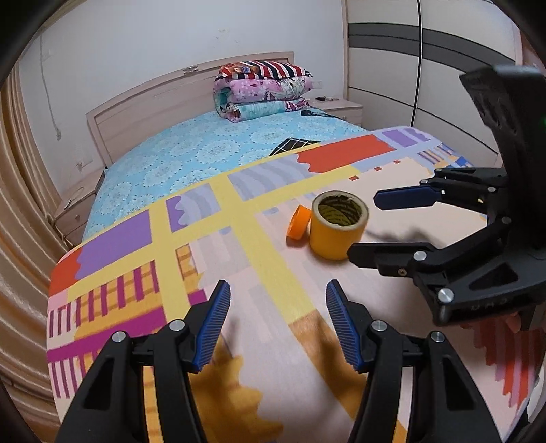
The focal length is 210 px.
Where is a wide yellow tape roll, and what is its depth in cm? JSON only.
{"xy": [336, 227], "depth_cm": 15.0}
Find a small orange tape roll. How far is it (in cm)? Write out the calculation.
Pixel: (298, 226)
Edge pixels: (292, 240), (306, 207)
Span in the image = sqrt((306 - 292)^2 + (240 - 207)^2) = 36 px
Real span: about 3.1 cm
Distance from the camera = focal length * real span / span in the image = 210 * 3.1 / 36 = 18.1 cm
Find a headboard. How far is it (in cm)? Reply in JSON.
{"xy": [154, 102], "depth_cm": 115.7}
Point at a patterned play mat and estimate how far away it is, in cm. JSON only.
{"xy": [273, 290], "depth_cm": 16.4}
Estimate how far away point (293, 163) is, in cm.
28.0
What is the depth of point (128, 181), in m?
0.882
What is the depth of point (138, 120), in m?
1.176
